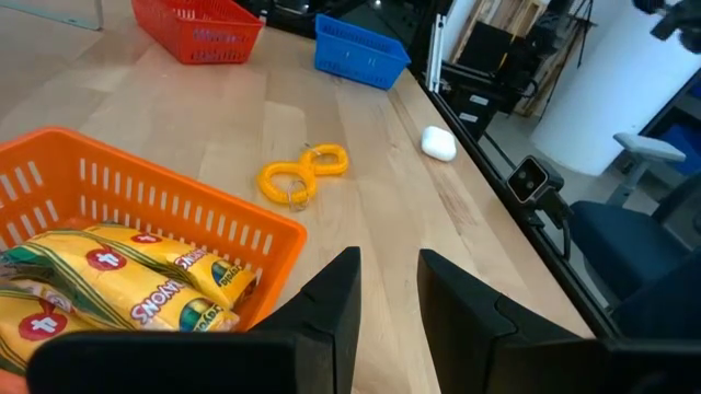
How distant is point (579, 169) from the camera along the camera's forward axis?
2911 mm

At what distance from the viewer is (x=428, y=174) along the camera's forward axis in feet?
1.408

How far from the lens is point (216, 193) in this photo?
0.212 m

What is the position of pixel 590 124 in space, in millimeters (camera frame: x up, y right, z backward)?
(604, 1859, -2746)

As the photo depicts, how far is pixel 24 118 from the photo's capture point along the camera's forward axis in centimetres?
29.4

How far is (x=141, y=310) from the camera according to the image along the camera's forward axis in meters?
0.163

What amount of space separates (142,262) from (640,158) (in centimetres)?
149.4

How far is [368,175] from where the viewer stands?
381 millimetres

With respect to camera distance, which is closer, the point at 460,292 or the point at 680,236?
the point at 460,292

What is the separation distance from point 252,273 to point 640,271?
1.221 meters

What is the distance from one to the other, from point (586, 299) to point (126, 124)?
1.510ft

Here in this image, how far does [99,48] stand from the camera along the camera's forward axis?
0.433m

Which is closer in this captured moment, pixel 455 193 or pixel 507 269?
pixel 507 269

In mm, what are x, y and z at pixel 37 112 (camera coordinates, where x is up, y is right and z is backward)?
(78, -275, -305)

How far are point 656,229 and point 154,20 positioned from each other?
5.461 ft

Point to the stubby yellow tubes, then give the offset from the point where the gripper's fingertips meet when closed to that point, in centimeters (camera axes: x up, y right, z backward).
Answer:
(121, 287), offset (-2.2, -12.0, -5.6)

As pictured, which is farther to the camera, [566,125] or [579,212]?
[566,125]

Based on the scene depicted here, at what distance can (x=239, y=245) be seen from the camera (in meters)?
0.224
